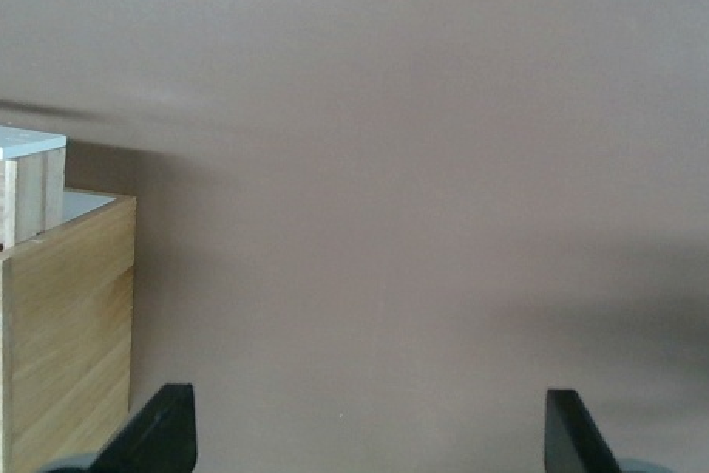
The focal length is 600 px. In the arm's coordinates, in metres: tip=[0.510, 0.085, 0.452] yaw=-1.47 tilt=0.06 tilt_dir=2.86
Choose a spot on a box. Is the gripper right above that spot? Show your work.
Box: pixel (25, 323)
Where the gripper would land: (409, 165)
Offset right in the picture ≈ -0.287 m
Offset up in the picture ≈ -0.092 m
Picture right, in the arm's axes = (cos(yaw), sin(yaw)) = (cos(-1.47), sin(-1.47)) = (0.101, -0.995)
Picture up, in the arm's axes = (-sin(yaw), cos(yaw)) = (0.995, 0.101)
Move = offset right × picture right + offset up × picture up = -0.287 × (0.101, -0.995) + (-0.092) × (0.995, 0.101) = (-0.121, 0.276) m
Goal = tip + move = (0.510, 0.085) + (-0.121, 0.276) = (0.389, 0.361) m
Distance to move = √((-0.121)² + 0.276²) = 0.301 m
Lined up (within 0.02 m)? 0.301 ≥ 0.02, so no
